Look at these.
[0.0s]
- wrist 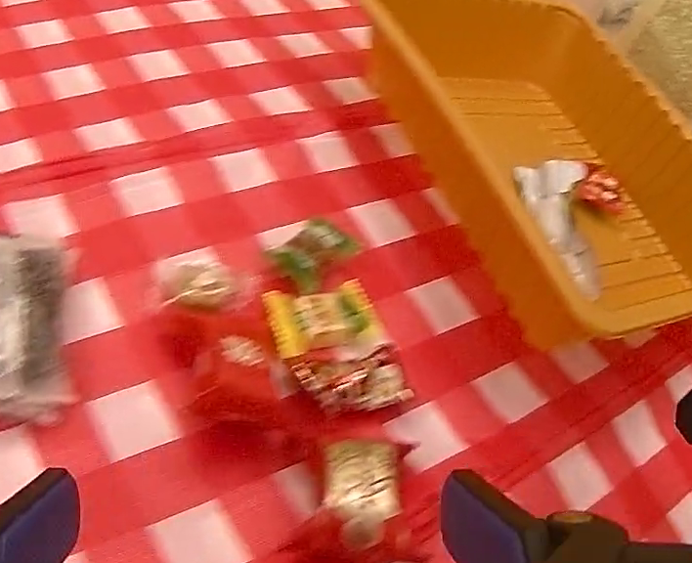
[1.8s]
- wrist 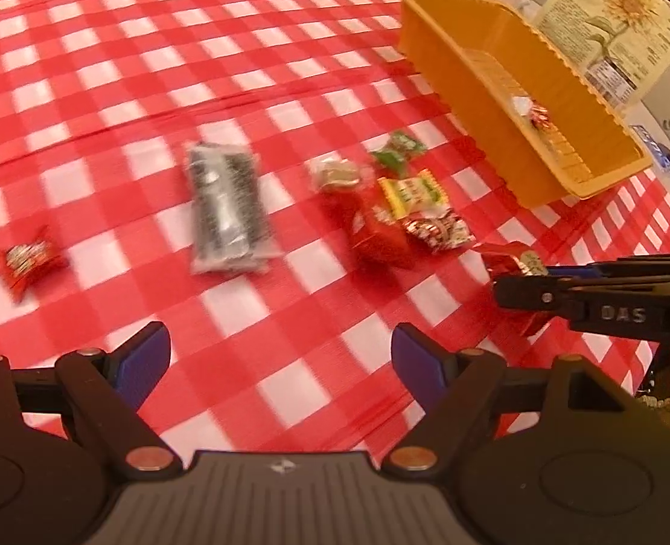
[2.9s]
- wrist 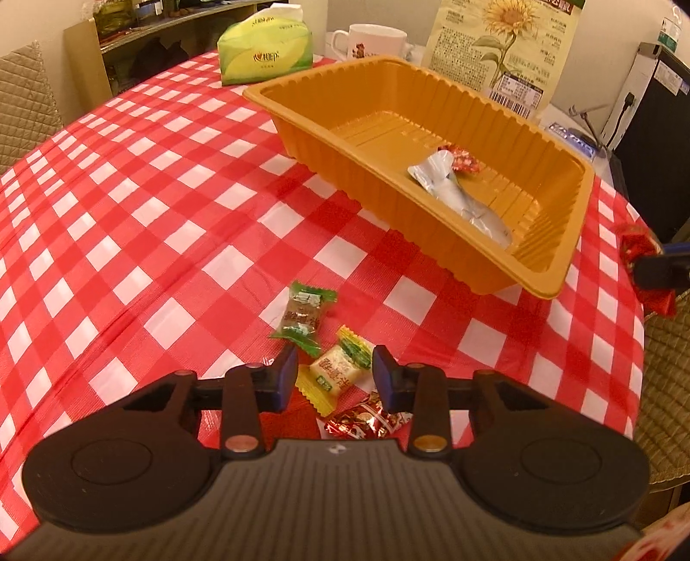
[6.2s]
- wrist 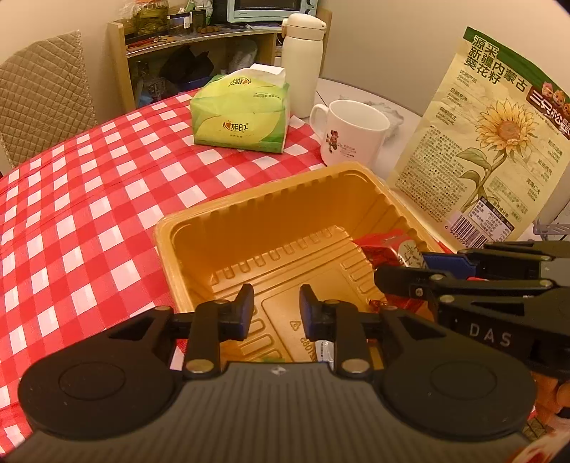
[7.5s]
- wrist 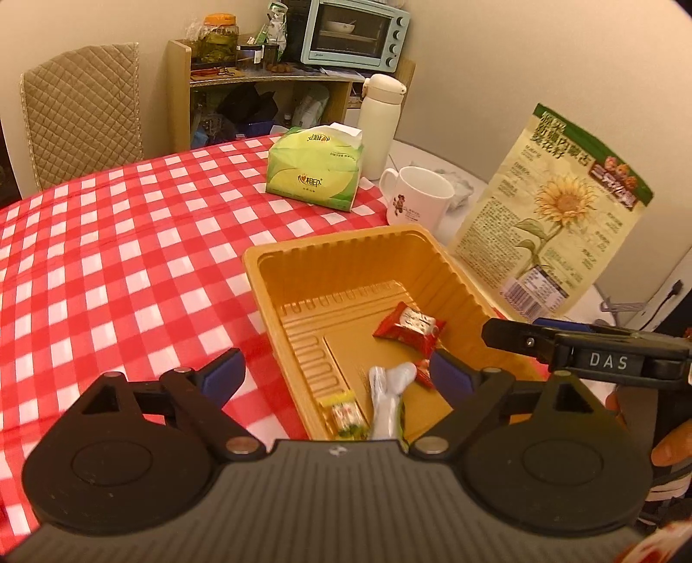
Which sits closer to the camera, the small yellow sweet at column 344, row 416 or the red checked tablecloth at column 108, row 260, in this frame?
The small yellow sweet
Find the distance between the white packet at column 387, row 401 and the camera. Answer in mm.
257 millimetres
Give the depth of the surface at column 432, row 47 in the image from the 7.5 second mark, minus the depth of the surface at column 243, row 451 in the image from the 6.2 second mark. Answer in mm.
972 millimetres
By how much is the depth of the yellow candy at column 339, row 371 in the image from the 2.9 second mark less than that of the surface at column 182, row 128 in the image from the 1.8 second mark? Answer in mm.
111 millimetres
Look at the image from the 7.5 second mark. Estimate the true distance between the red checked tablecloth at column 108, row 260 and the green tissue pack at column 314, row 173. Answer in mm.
298 millimetres
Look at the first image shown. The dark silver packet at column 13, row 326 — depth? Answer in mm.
257 millimetres
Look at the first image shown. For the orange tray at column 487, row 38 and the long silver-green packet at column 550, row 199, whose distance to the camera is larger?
The orange tray
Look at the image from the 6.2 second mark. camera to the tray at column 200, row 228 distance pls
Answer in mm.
207 millimetres
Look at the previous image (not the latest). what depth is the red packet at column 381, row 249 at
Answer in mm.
163 millimetres
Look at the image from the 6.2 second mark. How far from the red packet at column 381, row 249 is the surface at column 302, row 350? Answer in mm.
110 millimetres
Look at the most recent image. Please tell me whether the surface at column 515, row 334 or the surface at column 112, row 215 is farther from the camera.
The surface at column 112, row 215
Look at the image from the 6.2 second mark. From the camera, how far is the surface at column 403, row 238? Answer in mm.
167 millimetres
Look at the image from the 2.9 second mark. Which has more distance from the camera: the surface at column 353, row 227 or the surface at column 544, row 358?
The surface at column 353, row 227
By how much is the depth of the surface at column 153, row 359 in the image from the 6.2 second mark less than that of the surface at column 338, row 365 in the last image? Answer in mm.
239 millimetres
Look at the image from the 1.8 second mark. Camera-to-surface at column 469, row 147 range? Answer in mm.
377 millimetres
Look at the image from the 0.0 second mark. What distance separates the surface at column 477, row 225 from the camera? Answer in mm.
385 millimetres
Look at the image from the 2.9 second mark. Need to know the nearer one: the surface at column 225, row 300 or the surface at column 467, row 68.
The surface at column 225, row 300
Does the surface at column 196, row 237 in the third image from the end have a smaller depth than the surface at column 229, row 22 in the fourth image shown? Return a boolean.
True
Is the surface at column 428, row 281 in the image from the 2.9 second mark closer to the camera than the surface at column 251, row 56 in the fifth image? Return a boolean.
True
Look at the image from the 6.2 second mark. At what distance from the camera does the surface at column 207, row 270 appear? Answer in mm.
231 millimetres
